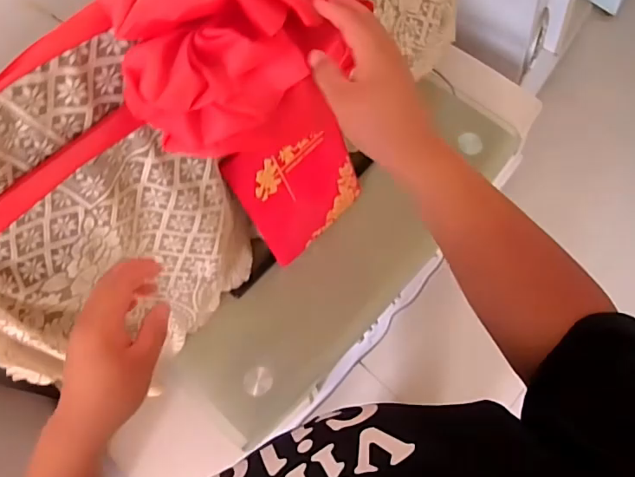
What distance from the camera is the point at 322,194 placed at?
92.2cm

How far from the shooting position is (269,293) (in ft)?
3.166

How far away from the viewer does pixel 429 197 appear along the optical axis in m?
0.379

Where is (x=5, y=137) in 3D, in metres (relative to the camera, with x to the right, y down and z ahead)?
(-0.288, -0.102, 0.434)

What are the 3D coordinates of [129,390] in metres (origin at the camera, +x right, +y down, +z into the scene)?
(-0.127, 0.106, 0.340)

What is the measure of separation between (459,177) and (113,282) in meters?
0.258

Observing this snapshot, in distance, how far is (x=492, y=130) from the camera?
1.078 meters

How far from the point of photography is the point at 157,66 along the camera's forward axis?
0.416 metres

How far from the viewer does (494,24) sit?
4.423ft

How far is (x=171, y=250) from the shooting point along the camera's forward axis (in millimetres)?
764

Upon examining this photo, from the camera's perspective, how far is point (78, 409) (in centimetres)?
32.2

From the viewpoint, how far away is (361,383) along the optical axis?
134.2cm

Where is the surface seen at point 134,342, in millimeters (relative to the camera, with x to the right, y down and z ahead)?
(-127, 73, 352)
